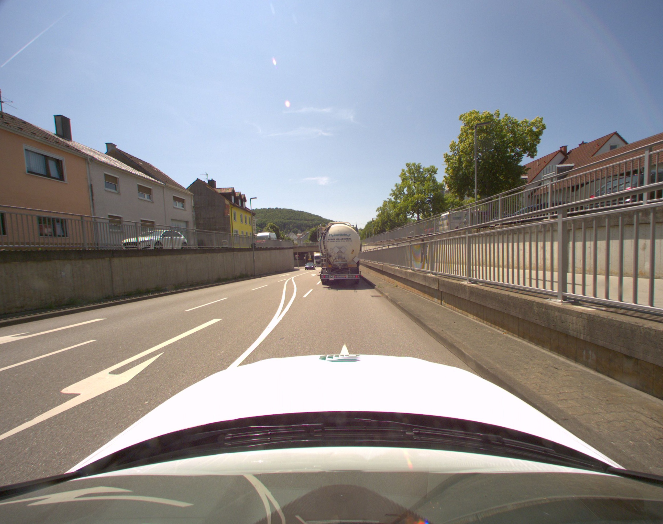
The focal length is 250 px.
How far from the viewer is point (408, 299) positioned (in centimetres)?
854

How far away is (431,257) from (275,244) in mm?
31986

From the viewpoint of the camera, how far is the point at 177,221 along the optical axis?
2696cm

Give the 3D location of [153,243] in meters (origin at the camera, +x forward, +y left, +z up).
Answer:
(12.96, 9.55, 0.85)

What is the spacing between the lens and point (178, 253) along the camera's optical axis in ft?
48.1

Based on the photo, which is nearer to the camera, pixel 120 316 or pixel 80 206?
pixel 120 316

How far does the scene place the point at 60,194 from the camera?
1507 cm

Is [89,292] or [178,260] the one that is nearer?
[89,292]

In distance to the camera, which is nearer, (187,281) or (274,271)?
(187,281)

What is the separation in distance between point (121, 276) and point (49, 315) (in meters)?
3.94

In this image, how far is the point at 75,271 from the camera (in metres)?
9.04

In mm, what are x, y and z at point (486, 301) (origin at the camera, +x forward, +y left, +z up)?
(4846, -2947, -782)

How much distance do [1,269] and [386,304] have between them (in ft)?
37.6

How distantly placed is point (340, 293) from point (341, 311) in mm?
4238

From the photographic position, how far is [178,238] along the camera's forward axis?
1669 cm

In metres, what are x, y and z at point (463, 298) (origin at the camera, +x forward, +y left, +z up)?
(6.00, -3.09, -0.92)

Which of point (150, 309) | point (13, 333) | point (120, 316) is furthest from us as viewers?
point (150, 309)

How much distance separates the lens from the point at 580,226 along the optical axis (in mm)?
3104

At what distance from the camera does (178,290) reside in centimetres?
1321

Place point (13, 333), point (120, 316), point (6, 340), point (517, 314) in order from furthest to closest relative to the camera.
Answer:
1. point (120, 316)
2. point (13, 333)
3. point (6, 340)
4. point (517, 314)

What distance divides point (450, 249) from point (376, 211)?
39653 mm

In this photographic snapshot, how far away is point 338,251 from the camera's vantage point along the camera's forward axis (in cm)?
1416

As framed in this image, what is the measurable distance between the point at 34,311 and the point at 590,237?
13407 millimetres
